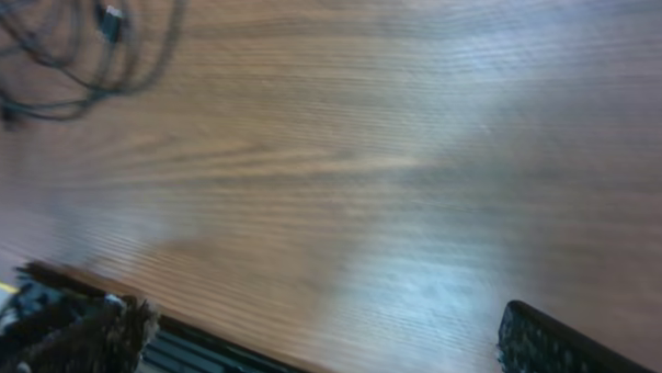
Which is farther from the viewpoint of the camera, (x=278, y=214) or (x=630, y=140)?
(x=278, y=214)

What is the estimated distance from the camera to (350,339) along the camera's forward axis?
11.60 inches

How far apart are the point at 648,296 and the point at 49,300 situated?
590 mm

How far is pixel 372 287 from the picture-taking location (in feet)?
0.90

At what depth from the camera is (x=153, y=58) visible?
313 millimetres

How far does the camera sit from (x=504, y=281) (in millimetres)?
230

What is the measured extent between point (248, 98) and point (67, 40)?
0.759 ft

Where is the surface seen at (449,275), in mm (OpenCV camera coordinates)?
(82, 61, 245)

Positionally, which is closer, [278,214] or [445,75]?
[445,75]

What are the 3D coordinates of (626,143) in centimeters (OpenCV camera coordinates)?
(15.5, -2.3, 18.6)

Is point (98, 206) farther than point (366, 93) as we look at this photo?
Yes

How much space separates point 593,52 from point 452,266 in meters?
0.15

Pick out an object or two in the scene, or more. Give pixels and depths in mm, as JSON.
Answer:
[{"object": "wooden table", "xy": [398, 156], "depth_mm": 240}]

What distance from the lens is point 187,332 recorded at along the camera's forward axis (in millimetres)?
374

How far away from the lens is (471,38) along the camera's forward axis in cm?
20.5

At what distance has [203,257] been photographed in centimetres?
34.7

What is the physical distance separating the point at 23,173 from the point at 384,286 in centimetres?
49.2

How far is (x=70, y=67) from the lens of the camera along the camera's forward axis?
0.37m
